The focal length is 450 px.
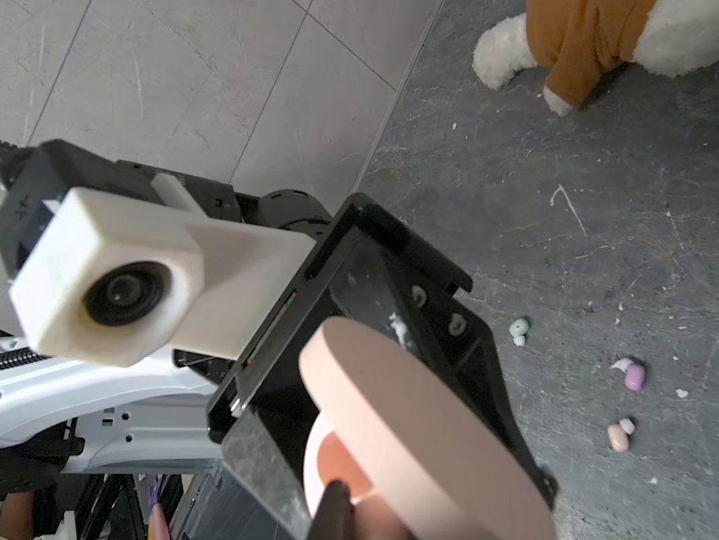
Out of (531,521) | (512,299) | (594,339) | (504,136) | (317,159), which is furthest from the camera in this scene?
(317,159)

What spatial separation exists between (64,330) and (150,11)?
24.96 inches

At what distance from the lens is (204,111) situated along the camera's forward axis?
676mm

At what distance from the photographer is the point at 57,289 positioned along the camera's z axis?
0.325 feet

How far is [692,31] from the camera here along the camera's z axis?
35.4 cm

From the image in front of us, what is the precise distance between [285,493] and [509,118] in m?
0.555

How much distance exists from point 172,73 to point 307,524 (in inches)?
25.78

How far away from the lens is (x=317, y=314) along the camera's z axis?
14.7 cm

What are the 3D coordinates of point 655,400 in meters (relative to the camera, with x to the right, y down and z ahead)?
(0.258, 0.105, 0.385)

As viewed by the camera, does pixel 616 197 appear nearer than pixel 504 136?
Yes

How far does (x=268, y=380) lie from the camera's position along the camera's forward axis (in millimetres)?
150

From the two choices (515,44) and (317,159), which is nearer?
(515,44)

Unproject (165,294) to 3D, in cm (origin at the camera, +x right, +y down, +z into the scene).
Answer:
(-4.8, 0.5, 11.6)

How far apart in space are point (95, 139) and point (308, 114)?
12.45 inches

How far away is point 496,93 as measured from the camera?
60.6 cm

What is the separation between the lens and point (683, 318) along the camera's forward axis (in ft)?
1.258

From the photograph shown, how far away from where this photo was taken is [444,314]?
151 millimetres

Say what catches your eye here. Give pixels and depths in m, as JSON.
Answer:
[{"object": "open lid", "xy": [428, 449], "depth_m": 0.078}]
